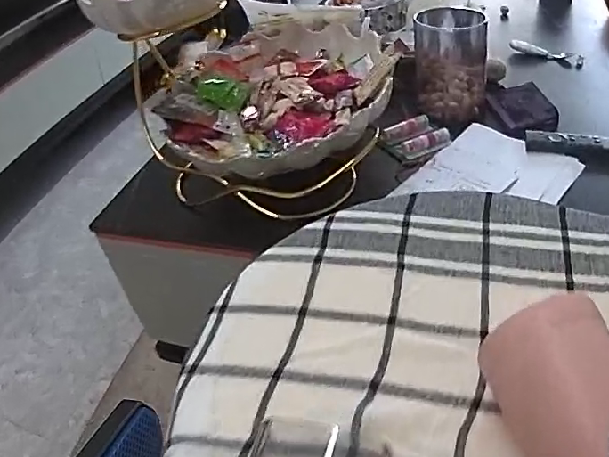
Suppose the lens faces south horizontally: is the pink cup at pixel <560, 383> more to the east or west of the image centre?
west
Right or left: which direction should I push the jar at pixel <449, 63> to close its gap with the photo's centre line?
left
